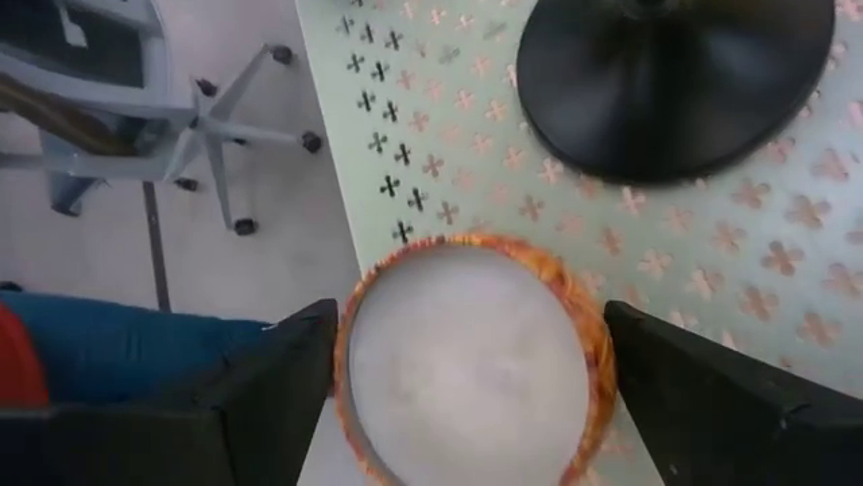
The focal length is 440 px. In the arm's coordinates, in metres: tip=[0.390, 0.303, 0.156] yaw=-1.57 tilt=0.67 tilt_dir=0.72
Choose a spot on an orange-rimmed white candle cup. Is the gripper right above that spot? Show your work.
Orange-rimmed white candle cup: at (464, 358)
Spot straight below the gripper: (474, 319)
Offset right in the picture ≈ 0.008 m, after correcting for the viewing angle (in raw pixels, the point is left of the landing spot)
Offset up in the picture ≈ -0.006 m
Picture right, in the arm's axes = (cos(yaw), sin(yaw)) = (cos(-1.57), sin(-1.57)) = (0.001, -1.000)
Picture up, in the arm's axes = (-sin(yaw), cos(yaw)) = (1.000, 0.001)
Move = offset right × picture right + offset up × picture up = 0.008 × (0.001, -1.000) + (-0.006) × (1.000, 0.001) = (-0.006, -0.008) m
New position = tip + move = (0.390, 0.303) + (-0.006, -0.008) = (0.384, 0.295) m
Distance to move = √((-0.006)² + (-0.008)²) = 0.010 m
Lined up (within 0.02 m)? 0.010 < 0.02, so yes
